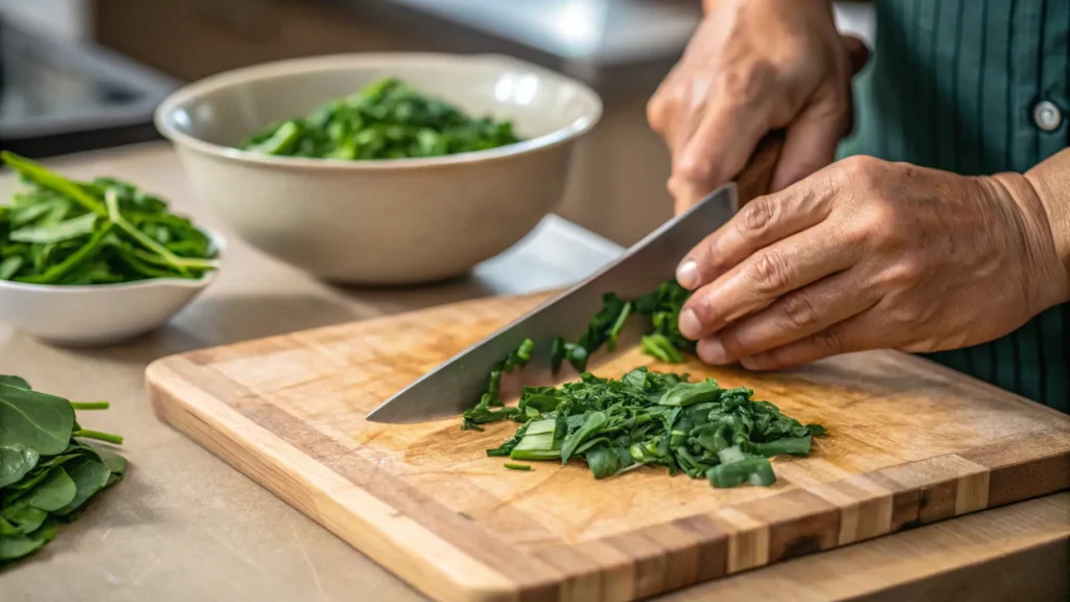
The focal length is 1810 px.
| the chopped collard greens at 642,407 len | 13.9 cm. |
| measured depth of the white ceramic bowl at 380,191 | 88.9 cm. |
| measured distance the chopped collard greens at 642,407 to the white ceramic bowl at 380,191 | 20.2 cm. |
